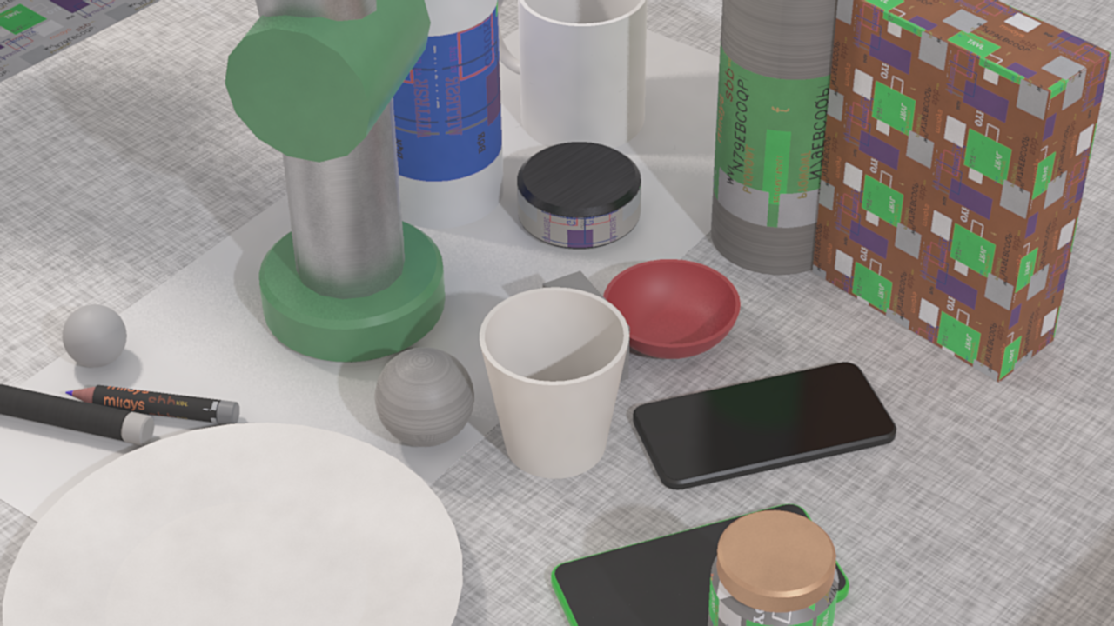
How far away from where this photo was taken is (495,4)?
4.249ft

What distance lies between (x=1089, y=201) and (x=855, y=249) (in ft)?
0.682

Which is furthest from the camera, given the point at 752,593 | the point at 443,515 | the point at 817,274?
the point at 817,274

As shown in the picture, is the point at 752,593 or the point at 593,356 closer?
the point at 752,593

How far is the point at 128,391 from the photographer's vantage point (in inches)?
48.15

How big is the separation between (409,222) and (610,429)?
245 millimetres

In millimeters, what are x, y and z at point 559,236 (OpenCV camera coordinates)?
(1, -51, 1340)

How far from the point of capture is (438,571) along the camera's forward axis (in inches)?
43.59

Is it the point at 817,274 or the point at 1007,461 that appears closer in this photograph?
the point at 1007,461

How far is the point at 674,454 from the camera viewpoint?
1.186 metres

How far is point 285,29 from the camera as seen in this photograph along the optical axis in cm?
111.6

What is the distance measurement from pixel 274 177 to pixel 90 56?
22.7cm

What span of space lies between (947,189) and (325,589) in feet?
1.439

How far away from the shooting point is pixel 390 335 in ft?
4.112

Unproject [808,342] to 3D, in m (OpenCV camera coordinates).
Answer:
(0.161, 0.019, 1.275)

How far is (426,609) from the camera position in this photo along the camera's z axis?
3.568ft

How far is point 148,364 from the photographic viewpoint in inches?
49.77
